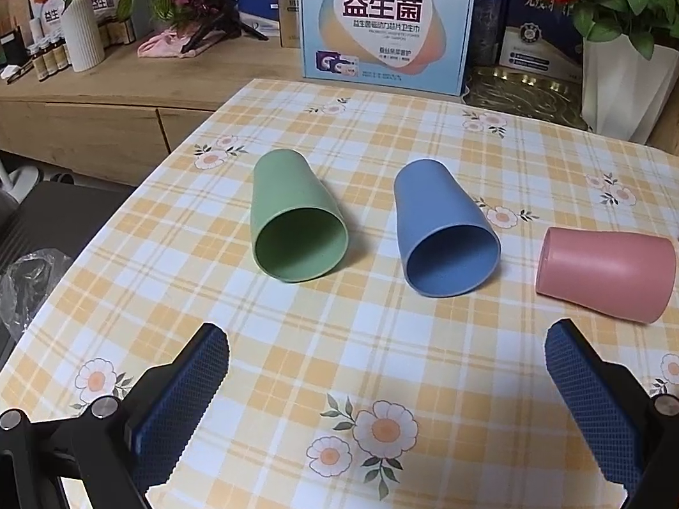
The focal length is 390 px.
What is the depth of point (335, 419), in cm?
21.9
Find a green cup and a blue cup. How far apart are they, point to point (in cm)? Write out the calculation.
Green cup: at (299, 234), depth: about 32.1 cm
Blue cup: at (449, 246), depth: about 32.1 cm
Offset across the image: about 12.4 cm
Depth offset = 32.1 - 32.1 = 0.0 cm
Distance = sqrt(offset across the image^2 + depth offset^2) = sqrt(12.4^2 + 0.0^2) = 12.4 cm
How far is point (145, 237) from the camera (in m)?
0.32
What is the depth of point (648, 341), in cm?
26.1
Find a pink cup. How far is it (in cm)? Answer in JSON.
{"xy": [609, 272], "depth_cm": 25.2}
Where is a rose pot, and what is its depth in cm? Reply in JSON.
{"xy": [626, 91], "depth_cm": 46.3}
